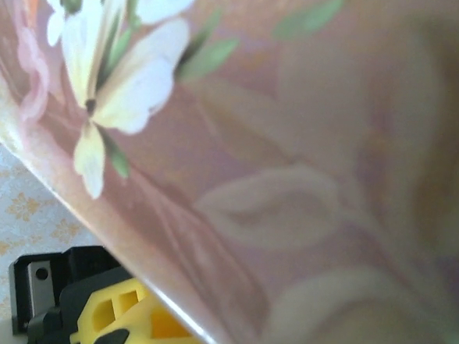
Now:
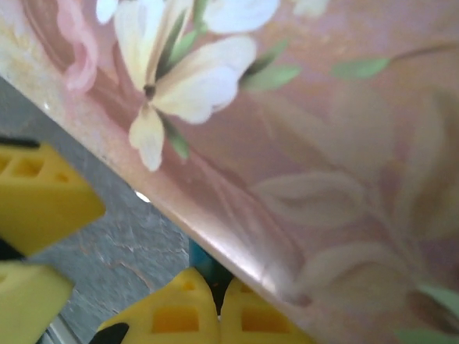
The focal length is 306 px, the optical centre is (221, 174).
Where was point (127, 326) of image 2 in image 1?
on the gripper
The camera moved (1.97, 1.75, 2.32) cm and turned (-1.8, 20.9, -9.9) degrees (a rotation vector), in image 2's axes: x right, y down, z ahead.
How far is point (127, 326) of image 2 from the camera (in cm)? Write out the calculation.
In image 1: it moves with the camera, so can't triangulate
Depth by eye ≈ 6.3 cm
